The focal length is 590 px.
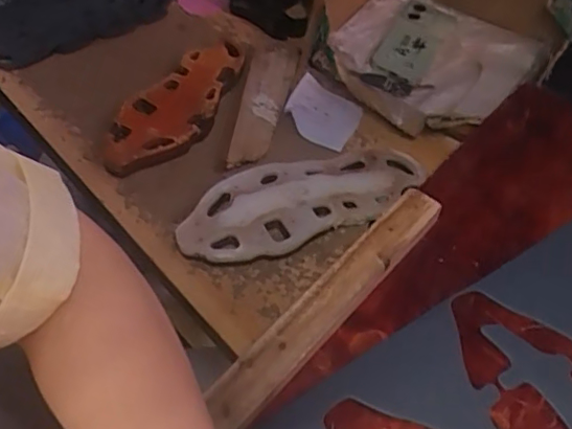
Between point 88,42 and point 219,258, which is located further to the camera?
point 88,42

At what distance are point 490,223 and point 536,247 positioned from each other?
0.142ft

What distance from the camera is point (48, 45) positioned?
0.847 meters

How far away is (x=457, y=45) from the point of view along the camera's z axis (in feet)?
2.726

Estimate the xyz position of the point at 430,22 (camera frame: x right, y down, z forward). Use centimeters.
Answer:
(21.0, -27.9, 85.0)

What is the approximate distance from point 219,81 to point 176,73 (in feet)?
0.196

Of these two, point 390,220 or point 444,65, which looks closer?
point 390,220

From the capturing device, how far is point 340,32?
0.851 metres

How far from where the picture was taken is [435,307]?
467 millimetres

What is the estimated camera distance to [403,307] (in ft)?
1.527

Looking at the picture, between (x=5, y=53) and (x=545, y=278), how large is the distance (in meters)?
0.727

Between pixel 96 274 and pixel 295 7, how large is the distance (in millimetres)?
688

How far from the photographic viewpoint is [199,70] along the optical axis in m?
0.800

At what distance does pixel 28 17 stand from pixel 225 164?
38.5 centimetres

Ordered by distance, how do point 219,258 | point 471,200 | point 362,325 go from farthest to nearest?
point 219,258 → point 471,200 → point 362,325

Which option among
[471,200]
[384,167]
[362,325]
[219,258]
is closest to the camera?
[362,325]

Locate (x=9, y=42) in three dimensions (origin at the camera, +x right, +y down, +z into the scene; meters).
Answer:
(-0.383, -0.239, 0.824)

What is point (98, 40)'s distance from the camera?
33.23 inches

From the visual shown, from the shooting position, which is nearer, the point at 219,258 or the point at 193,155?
the point at 219,258

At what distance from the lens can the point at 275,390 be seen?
0.401 metres

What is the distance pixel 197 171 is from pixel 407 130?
0.277 m

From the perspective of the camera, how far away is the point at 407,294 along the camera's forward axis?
470mm

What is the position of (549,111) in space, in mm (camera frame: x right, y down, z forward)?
(260, -102, 574)
